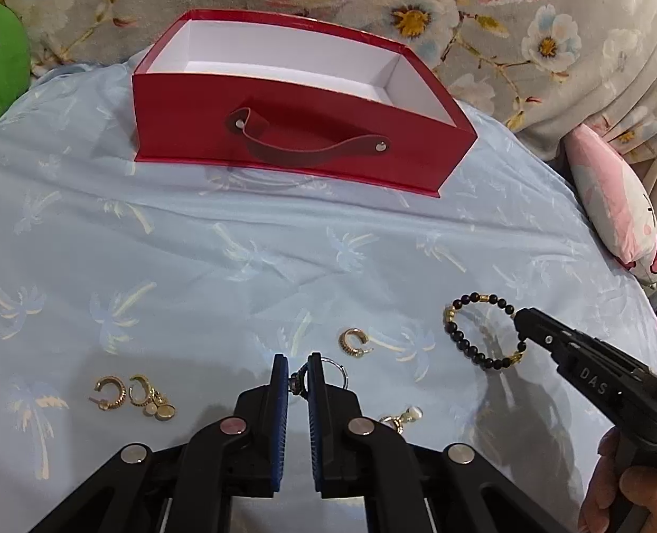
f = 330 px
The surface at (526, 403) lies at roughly 20.5cm from the camera.
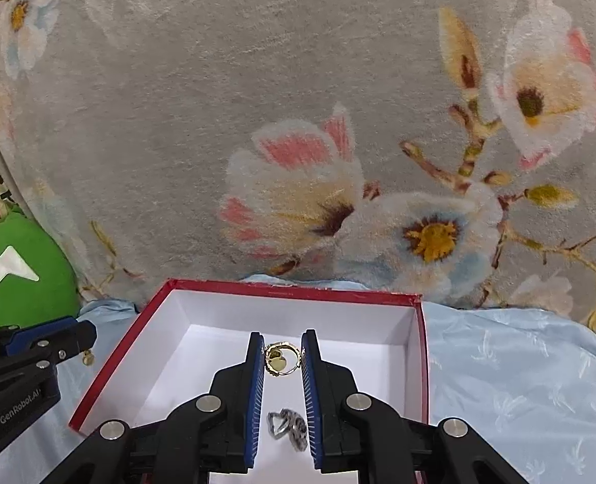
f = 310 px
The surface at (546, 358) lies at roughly 29.8cm from the camera.
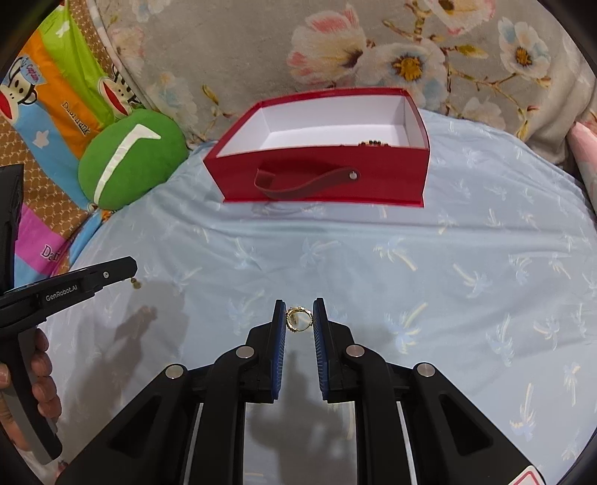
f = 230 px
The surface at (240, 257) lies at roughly 27.8cm from the camera.
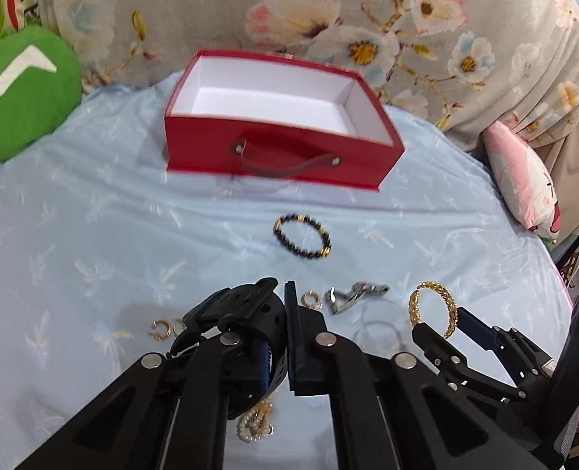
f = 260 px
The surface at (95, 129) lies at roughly 31.8cm from the camera.
